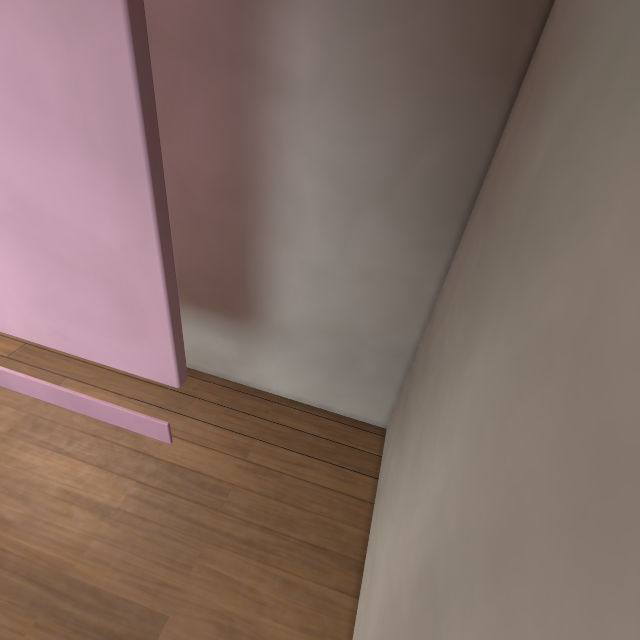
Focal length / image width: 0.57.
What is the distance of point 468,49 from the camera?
118.2 cm

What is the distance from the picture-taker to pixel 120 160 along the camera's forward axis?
822 mm

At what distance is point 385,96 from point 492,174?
0.46 meters

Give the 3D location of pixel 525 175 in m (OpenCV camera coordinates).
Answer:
(0.482, -0.339, 0.889)

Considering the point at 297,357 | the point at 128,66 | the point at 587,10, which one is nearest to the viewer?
the point at 128,66

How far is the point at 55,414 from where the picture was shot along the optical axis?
2069 millimetres

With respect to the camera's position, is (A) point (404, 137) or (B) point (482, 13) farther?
(A) point (404, 137)

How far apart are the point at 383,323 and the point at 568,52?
3.983ft

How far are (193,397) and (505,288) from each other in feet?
6.38

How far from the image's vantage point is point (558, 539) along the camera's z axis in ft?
1.33

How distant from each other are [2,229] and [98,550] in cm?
134.0

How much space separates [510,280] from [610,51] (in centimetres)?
40.1

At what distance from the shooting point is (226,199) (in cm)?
170.1

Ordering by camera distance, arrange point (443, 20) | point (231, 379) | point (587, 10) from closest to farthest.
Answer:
point (587, 10) → point (443, 20) → point (231, 379)

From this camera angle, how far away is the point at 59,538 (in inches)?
63.44

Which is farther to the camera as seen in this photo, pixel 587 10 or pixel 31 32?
pixel 587 10

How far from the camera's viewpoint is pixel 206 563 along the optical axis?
5.283 ft

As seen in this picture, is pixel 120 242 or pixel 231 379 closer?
pixel 120 242

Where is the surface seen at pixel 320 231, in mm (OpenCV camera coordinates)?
(2, -389, 1667)

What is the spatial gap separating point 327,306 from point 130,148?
1.21 meters

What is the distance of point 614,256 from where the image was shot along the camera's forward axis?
447 millimetres

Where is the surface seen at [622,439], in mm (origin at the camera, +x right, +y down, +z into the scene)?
(282, 112, 354)

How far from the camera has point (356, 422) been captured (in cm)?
229.3
